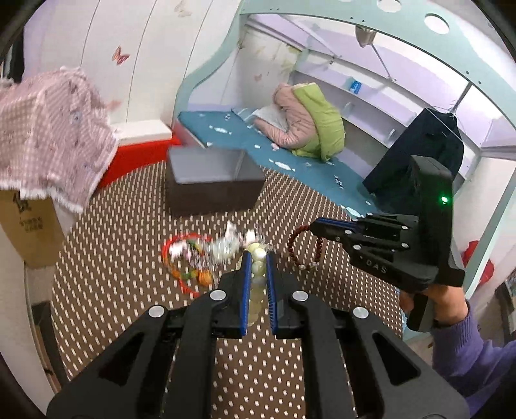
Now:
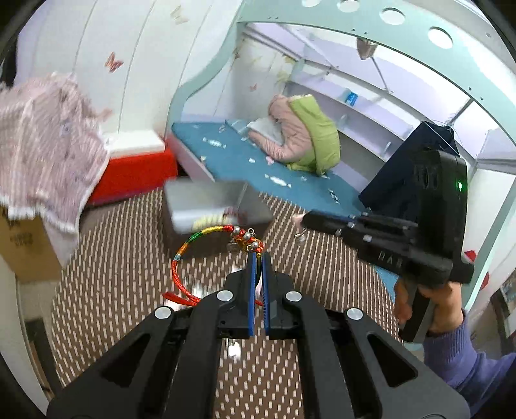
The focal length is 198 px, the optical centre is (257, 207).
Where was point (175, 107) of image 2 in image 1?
[182, 97]
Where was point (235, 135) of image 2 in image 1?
[241, 123]
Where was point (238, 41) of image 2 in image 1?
[242, 33]
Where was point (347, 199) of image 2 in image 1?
[352, 185]
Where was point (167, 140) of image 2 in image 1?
[174, 128]
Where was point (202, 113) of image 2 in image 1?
[208, 103]
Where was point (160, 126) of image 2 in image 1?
[167, 116]
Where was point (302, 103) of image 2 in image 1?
[306, 91]
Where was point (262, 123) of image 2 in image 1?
[267, 111]
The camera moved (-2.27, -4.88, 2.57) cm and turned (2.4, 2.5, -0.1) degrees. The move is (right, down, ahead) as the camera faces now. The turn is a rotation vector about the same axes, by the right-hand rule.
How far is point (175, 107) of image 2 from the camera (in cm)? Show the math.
In image 1: (182, 97)
Lens distortion: too large to triangulate
Depth by eye ~ 124.3 cm
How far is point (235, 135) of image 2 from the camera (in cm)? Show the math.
In image 1: (241, 123)
Lens distortion: too large to triangulate
Depth by eye ~ 152.9 cm
